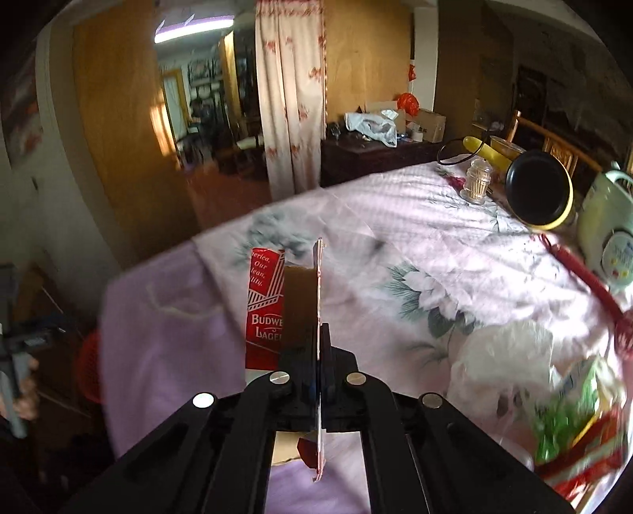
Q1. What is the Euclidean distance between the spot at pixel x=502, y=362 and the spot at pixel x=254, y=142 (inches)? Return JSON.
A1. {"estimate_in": 122.8}

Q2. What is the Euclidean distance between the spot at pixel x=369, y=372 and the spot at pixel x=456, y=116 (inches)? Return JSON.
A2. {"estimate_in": 94.1}

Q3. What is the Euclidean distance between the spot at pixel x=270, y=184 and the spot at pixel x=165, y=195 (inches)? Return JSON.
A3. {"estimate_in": 31.0}

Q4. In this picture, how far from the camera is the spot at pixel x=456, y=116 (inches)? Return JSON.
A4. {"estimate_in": 63.8}

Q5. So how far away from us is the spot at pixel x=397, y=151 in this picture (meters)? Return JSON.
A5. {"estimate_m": 1.632}

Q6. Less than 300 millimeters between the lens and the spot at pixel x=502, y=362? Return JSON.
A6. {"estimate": true}

